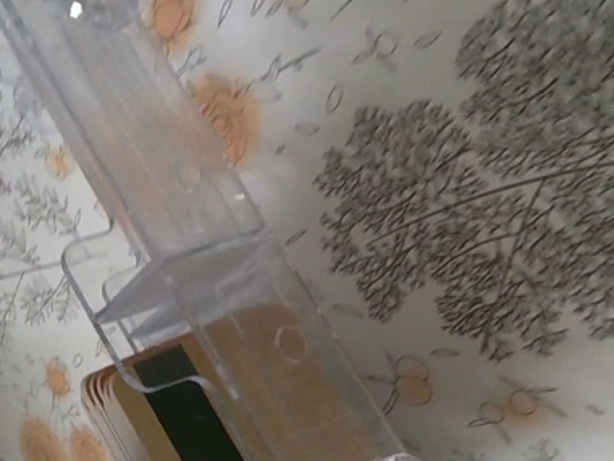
Is the point at (569, 337) at less than 6 cm from the camera? -> No
Please tell me the depth of the point at (425, 291) as seen from the camera. Report lengths in cm. Tell me briefly. -> Somewhere near 17.0 cm.
Estimate the distance from the camera to the point at (383, 291). Report lengths in cm. Tell me briefly. -> Somewhere near 17.7 cm.
Let me know the depth of the point at (272, 230). Report lengths in cm. Tell me briefly. -> Depth: 19.5 cm.
What's the distance from my viewpoint to the point at (580, 167) (cm)? Tell me briefly. -> I'd say 14.3 cm.
How do the point at (162, 39) and the point at (579, 322) compare, which is closer to the camera? Tell me briefly. -> The point at (579, 322), I think.
How much distance lies between the point at (425, 291) and the point at (569, 337), point to point (cm)? Tell me briefly. -> Close to 3.7 cm.
